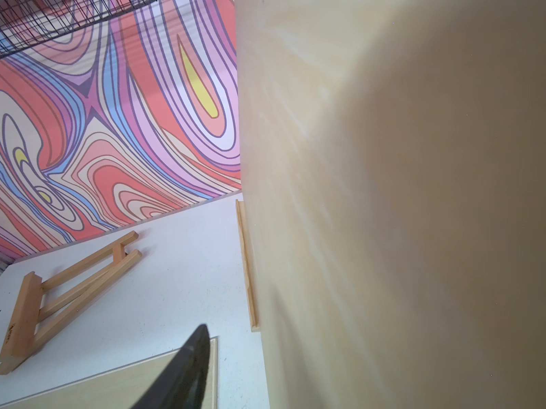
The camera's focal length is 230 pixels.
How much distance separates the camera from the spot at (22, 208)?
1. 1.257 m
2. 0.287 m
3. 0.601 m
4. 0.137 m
3. 0.601 m
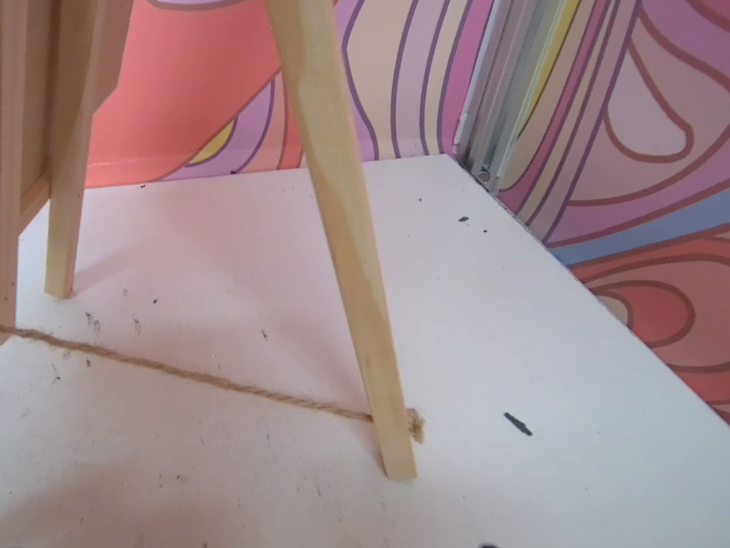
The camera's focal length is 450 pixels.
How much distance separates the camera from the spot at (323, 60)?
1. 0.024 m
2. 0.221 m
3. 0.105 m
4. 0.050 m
3. 0.105 m
